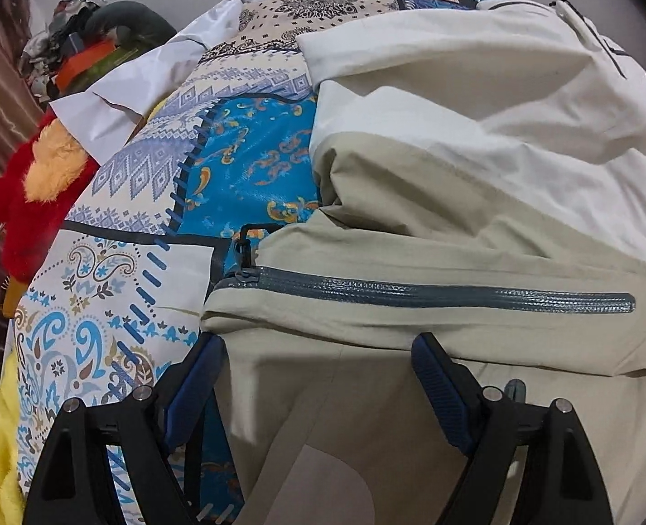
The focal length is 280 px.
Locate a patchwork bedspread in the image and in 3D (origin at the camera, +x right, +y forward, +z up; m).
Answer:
[135, 261], at (-0.097, 0.121, 0.001)

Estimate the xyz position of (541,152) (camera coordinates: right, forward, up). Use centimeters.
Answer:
(10.8, 9.7, 5.4)

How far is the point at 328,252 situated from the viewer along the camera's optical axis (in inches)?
4.35

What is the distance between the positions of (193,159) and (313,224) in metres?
0.092

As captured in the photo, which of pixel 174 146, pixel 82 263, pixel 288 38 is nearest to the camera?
pixel 82 263

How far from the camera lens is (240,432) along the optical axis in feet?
0.304

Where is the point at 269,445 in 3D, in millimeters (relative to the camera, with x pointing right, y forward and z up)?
(-21, 93, -74)

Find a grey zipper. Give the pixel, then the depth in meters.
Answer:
[430,291], 0.101 meters

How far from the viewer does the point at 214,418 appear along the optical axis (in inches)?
3.71

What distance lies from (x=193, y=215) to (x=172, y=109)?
0.127 m

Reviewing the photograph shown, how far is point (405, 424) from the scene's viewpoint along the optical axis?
0.091m

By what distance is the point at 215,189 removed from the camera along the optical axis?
13.8 cm

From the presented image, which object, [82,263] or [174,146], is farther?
[174,146]

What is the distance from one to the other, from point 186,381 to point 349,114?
121mm

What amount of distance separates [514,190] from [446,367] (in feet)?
0.273

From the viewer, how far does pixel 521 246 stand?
0.341ft

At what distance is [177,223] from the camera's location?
5.28 inches

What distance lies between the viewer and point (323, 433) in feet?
0.306

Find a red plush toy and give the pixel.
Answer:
(31, 197)

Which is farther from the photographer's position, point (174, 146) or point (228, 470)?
point (174, 146)
